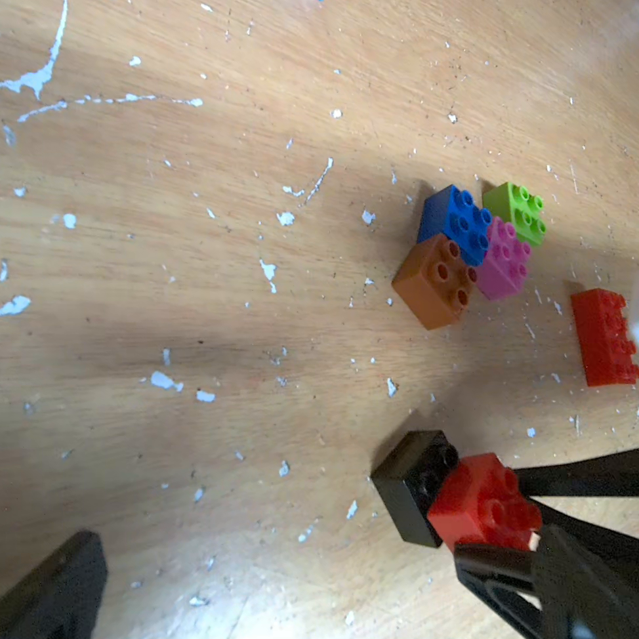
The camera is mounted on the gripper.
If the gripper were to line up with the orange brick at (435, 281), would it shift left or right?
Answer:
right
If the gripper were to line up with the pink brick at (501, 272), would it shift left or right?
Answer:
right
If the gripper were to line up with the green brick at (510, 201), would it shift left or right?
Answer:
right
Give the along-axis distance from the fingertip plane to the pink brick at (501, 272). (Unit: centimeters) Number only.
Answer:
16.5
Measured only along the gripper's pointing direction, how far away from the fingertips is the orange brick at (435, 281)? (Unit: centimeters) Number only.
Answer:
12.9
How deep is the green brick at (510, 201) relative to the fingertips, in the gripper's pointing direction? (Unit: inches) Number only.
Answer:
8.1
